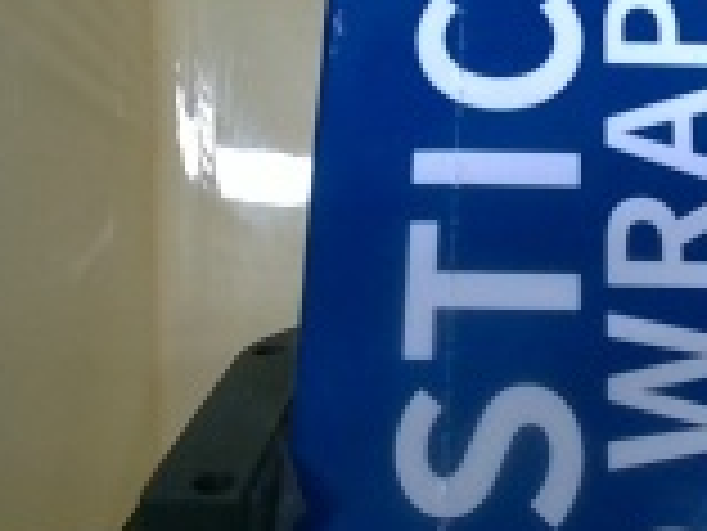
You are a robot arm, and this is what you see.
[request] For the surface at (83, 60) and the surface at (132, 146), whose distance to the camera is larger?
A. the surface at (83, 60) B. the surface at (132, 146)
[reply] B
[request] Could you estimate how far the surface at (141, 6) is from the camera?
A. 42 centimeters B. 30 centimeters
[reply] B
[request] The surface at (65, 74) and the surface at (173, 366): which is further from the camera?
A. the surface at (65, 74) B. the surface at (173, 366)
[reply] B
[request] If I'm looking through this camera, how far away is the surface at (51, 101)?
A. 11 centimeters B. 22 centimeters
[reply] B
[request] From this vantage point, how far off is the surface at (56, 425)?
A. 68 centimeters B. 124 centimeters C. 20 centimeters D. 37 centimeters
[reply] C
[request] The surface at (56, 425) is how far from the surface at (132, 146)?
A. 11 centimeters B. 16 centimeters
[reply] A
